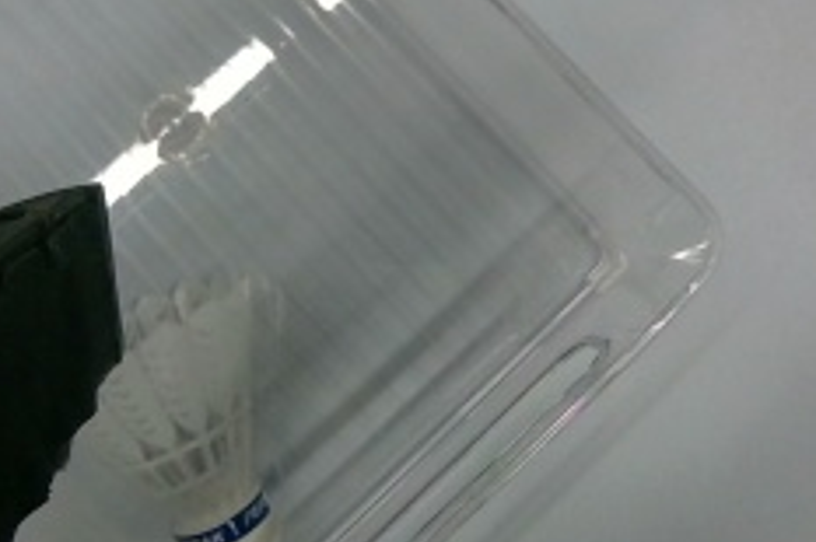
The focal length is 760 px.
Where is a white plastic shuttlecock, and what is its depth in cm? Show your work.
Location: (176, 424)
Endpoints: (92, 430), (250, 430)
Span in the image = 250 − 92 = 158 px
Physical span ≈ 4.6 cm
Distance = focal length × physical span ÷ span in the image = 760 × 4.6 ÷ 158 = 22.1 cm
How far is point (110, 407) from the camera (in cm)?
22.1
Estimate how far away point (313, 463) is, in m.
0.228
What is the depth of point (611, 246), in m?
0.240
